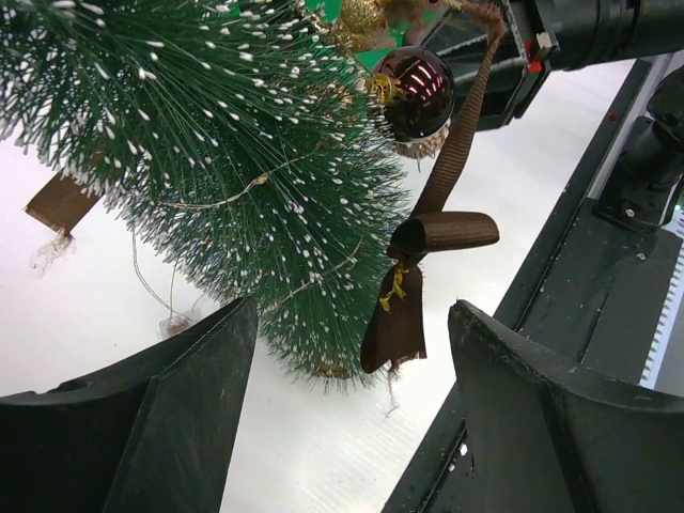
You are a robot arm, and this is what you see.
- In the actual world, pixel x=296, y=450 is how far from the glossy ball at pixel x=413, y=91, in inches?
= 11.9
- So how much further back is the glossy ball at pixel x=413, y=91 than pixel x=564, y=476, then, in inches?
= 3.7
- Which one is more distant from the lens: pixel x=590, y=395 or pixel x=428, y=475?
= pixel x=428, y=475
- How long would a straight line from pixel x=32, y=295 to pixel x=564, y=476 be, in inches?
= 18.7
- At what distance from the camera does pixel x=32, y=295 appear, in inches?
= 15.7
- What is the direct line distance between pixel x=590, y=395 and pixel x=440, y=49, in inches?
= 8.8
- What's the distance to pixel x=296, y=450 from the camera position, in inches?
= 13.7
- Tell me the distance from the viewpoint to pixel x=440, y=49. Measure in inches.
= 9.4
